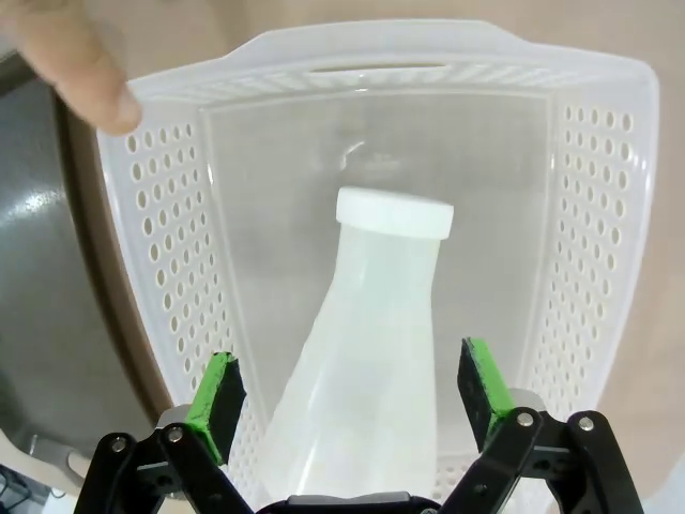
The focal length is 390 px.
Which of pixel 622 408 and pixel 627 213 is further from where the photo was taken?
pixel 622 408

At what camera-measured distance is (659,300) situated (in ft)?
0.669

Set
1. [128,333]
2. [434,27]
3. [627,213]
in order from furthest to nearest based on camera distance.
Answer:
[128,333]
[627,213]
[434,27]

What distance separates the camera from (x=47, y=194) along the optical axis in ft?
0.816

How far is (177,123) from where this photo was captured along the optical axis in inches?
7.08

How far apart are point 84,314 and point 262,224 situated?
0.192 meters

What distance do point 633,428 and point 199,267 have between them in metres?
0.366

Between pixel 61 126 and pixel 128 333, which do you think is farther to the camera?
pixel 128 333

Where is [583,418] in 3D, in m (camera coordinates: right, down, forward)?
(0.067, 0.041, 0.086)

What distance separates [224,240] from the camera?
228 millimetres

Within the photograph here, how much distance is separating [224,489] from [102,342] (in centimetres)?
27.6

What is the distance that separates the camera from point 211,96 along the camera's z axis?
0.577 feet

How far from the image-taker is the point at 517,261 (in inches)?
8.20

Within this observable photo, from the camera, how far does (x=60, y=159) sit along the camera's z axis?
9.25 inches

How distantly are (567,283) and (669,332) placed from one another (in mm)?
132

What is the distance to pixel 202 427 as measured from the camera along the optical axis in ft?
0.325

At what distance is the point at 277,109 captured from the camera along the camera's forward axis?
0.196m

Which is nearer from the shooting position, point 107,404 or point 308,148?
point 308,148

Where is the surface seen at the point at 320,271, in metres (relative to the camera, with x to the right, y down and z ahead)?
(-0.009, 0.001, 0.224)

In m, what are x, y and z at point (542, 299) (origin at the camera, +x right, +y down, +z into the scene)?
(0.123, 0.018, 0.211)

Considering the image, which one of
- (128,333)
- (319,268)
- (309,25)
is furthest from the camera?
(128,333)

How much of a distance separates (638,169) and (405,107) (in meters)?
0.116

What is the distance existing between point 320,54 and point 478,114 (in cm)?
10.4
